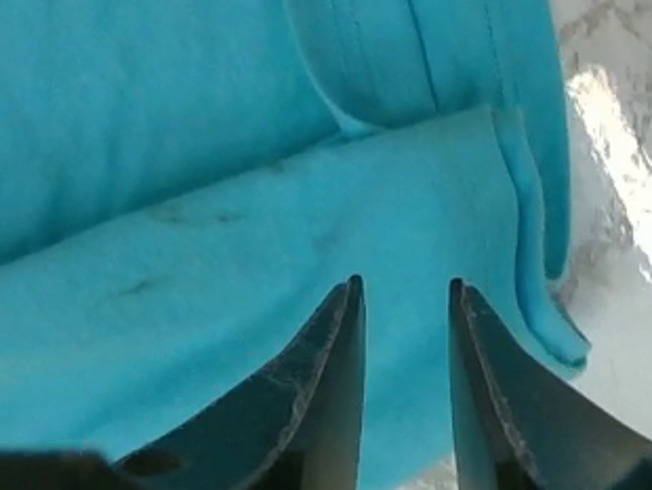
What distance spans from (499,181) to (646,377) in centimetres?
7.3

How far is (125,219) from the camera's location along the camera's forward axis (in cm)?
22.1

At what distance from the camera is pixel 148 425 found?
239 millimetres

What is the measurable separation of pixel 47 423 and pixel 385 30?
14.0 centimetres

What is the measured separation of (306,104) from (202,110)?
2.8 cm

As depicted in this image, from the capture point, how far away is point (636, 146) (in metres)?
0.208

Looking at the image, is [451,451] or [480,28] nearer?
[480,28]

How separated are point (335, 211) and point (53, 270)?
7.6 centimetres

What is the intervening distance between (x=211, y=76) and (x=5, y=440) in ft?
0.375

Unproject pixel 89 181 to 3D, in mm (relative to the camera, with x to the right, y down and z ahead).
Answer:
(-65, -18, 236)

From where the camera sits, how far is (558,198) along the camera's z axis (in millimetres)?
212

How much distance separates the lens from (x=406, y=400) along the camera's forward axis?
0.220 metres

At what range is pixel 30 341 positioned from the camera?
0.735 feet

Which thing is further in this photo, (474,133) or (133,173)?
(133,173)

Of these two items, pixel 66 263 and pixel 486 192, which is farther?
pixel 66 263

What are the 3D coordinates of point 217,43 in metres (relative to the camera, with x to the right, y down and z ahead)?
(-0.029, -0.054, 0.220)

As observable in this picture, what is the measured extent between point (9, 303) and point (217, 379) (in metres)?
0.057

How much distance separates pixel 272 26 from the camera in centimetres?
21.6

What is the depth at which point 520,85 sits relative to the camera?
0.678ft

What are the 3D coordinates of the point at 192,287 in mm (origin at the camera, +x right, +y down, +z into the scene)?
(-34, 11, 218)

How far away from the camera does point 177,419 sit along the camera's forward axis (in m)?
0.238
